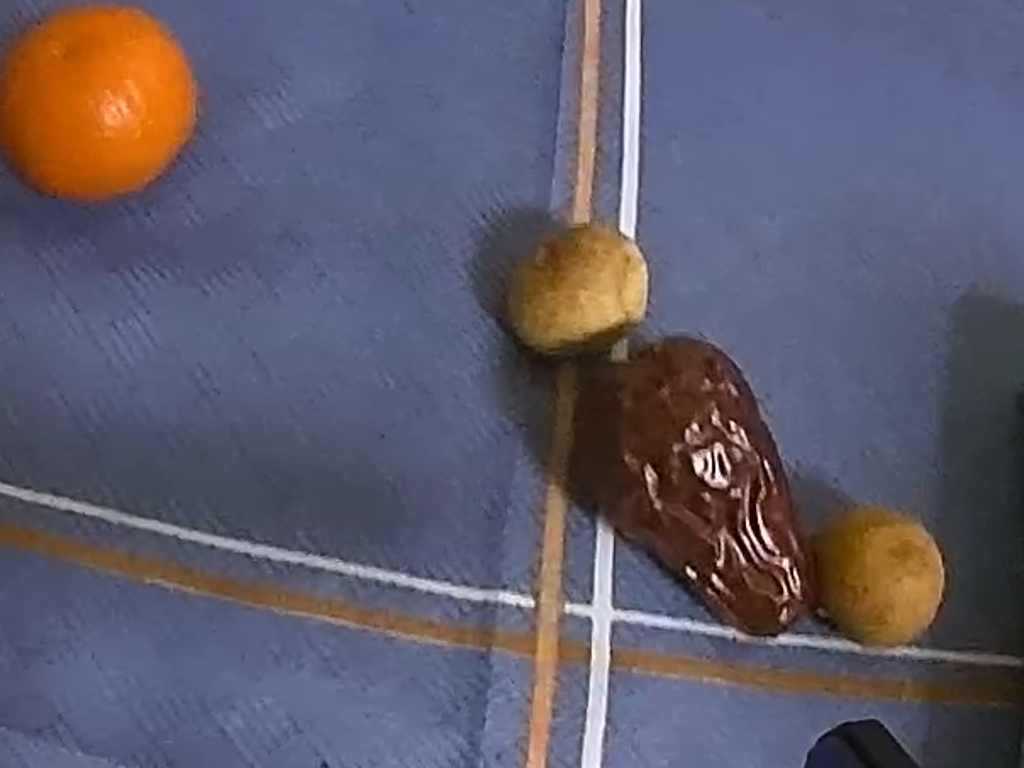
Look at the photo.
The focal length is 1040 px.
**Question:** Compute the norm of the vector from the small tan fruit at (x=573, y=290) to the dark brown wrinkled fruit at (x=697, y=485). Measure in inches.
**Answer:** 1.6 inches

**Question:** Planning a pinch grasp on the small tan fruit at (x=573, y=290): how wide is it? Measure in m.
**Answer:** 0.027 metres

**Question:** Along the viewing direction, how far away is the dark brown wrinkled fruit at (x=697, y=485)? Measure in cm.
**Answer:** 16.2 centimetres

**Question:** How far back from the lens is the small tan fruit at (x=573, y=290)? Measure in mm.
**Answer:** 181 millimetres

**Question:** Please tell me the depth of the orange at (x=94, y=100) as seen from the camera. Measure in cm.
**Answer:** 17.7 centimetres

